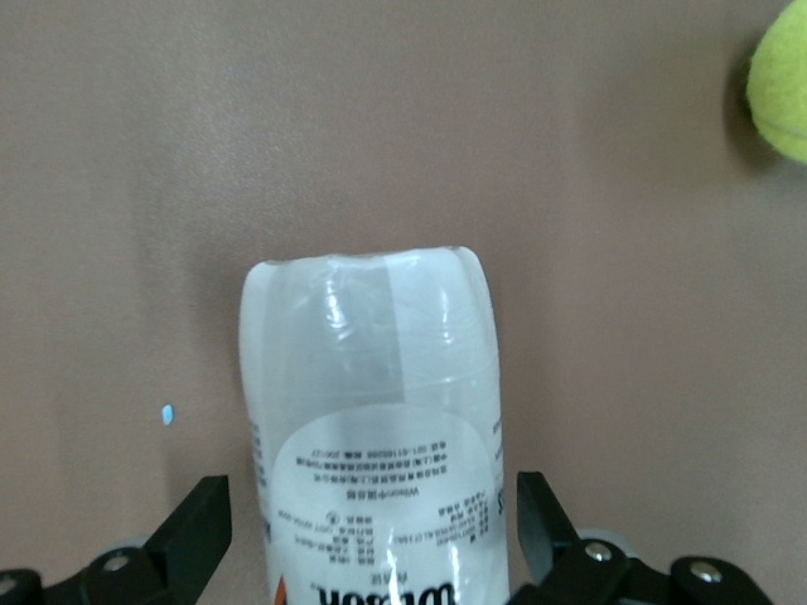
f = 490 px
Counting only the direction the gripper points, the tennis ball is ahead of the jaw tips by 2.1cm.
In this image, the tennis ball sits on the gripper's right.
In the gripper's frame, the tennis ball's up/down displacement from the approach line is 13.8cm up.
